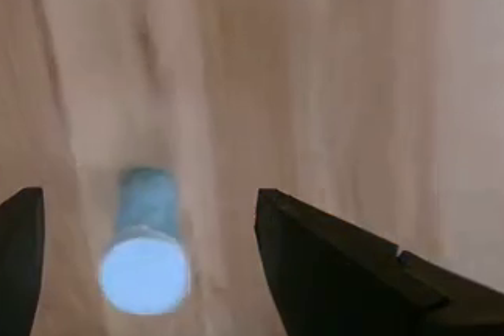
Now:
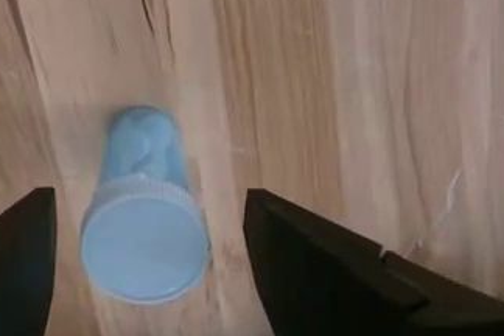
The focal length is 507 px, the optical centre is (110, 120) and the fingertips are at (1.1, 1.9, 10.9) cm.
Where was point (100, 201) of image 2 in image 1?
[114, 241]
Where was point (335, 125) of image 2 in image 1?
[297, 191]
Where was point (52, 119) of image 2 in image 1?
[80, 176]
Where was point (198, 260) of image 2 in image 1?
[187, 289]
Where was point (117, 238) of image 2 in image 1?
[126, 269]
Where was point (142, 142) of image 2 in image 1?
[148, 196]
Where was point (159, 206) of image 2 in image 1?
[158, 246]
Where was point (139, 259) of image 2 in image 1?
[141, 283]
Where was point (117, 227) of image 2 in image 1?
[126, 260]
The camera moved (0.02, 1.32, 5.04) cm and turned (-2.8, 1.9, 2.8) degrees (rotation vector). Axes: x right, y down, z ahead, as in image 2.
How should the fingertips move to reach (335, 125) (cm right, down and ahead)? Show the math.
Match in image 1: (297, 191)
Lens distortion: small
Without the rotation = (297, 191) rotated by (2.8, -1.9, -2.8) degrees = (280, 157)
Parallax in x = 280 - 335 = -55 px
Pixels from centre = 280 - 110 = 170 px
Depth = (focal length * move right - pixels from centre * move ahead) / parallax = (507 * 0.02 - 170 * 5.04) / (-55) = (10.14 - 856.8) / (-55) = -846.66 / (-55) = 15.4 cm
Right of the camera = (x - centre x) * depth / focal length = (335 - 110) * 15.4 / 507 = 6.8 cm
Down from the camera = (y - centre y) * depth / focal length = (125 - 120) * 15.4 / 507 = 0.2 cm
From the fingertips = (right, down, depth) - fingertips = (6.8, 0.2, 15.4) - (1.1, 1.9, 10.9) = (5.7, -1.7, 4.5) cm
Between the fingers? no
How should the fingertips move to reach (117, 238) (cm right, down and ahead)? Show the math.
Match in image 1: (126, 269)
Lens distortion: small
Without the rotation = (126, 269) rotated by (2.8, -1.9, -2.8) degrees = (116, 242)
Parallax in y = 242 - 238 = 4 px, too small to triangulate
Depth by eye: about 10.2 cm
Right of the camera = (x - centre x) * depth / focal length = (117 - 110) * 10.2 / 507 = 0.1 cm
Down from the camera = (y - centre y) * depth / focal length = (238 - 120) * 10.2 / 507 = 2.4 cm
From the fingertips = (right, down, depth) - fingertips = (0.1, 2.4, 10.2) - (1.1, 1.9, 10.9) = (-1.0, 0.5, -0.7) cm
Between the fingers? yes
